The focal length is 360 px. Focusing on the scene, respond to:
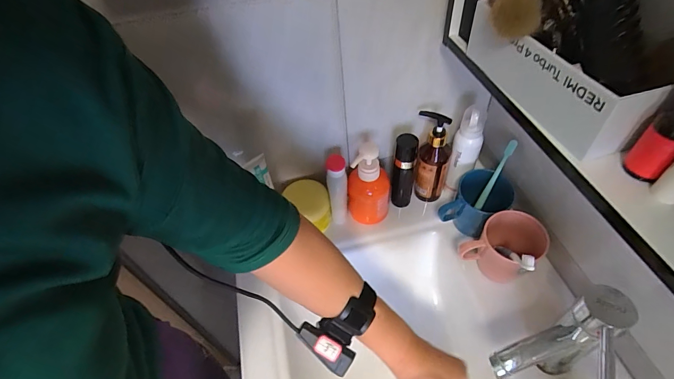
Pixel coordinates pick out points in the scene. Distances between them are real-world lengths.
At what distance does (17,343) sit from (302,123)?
1.381 feet

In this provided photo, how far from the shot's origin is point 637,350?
16.27 inches

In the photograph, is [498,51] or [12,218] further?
[498,51]

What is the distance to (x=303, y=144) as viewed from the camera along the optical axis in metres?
0.578

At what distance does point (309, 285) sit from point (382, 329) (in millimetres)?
100

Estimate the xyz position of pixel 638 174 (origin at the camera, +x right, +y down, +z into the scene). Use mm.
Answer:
(232, -12, 275)

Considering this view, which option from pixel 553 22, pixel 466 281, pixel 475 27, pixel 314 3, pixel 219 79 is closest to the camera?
pixel 553 22

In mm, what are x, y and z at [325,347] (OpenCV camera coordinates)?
(-13, 177, 399)

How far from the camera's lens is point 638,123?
271 mm

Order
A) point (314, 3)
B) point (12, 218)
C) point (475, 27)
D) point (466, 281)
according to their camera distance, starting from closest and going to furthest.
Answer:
point (12, 218) → point (475, 27) → point (314, 3) → point (466, 281)

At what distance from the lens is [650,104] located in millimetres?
259

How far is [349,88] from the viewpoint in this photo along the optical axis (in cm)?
61.2

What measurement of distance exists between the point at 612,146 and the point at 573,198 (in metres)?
0.266

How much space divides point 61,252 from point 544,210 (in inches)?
23.34

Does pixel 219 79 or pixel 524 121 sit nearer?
pixel 524 121

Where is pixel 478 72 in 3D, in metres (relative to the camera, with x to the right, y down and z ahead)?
(0.158, -0.131, 0.401)

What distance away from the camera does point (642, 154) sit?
0.877 ft

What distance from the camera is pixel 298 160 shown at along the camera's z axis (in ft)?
1.988

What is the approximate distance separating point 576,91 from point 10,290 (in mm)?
371

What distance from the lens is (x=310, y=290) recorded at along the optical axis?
39.6 cm

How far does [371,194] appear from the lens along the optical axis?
0.592 metres

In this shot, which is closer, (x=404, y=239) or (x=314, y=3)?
(x=314, y=3)

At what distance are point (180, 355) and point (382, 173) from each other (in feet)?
1.288
